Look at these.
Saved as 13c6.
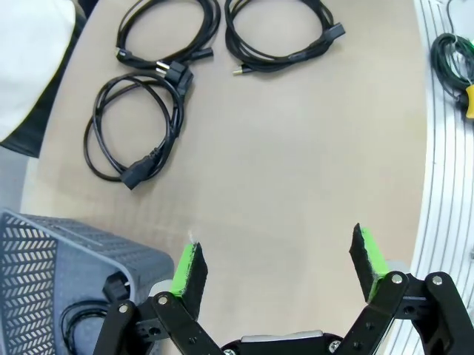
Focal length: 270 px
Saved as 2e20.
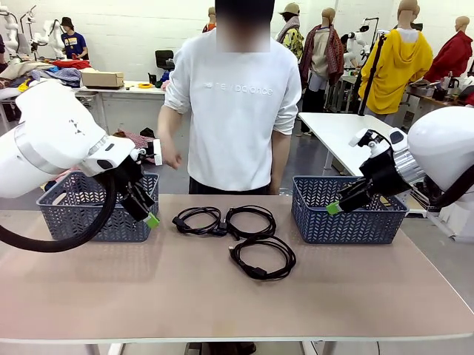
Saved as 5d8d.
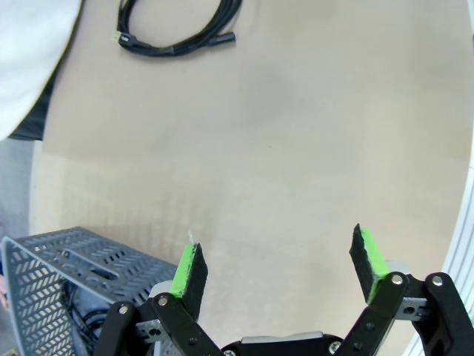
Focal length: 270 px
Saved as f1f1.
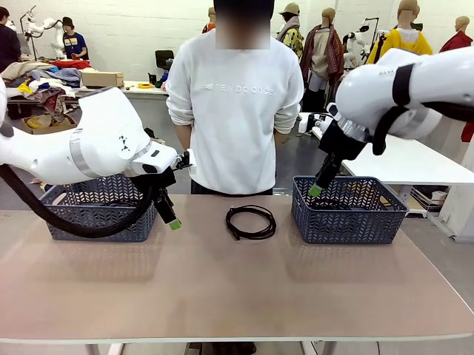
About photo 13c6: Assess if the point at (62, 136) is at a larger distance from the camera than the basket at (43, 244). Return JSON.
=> {"value": true}
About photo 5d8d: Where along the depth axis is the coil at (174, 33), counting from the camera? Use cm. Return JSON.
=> {"value_cm": 29.6}
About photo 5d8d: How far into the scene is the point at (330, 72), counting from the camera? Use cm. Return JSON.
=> {"value_cm": 27.0}
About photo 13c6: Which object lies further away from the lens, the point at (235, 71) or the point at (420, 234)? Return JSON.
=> {"value": "point at (420, 234)"}
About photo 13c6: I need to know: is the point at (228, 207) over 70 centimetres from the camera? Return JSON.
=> {"value": false}
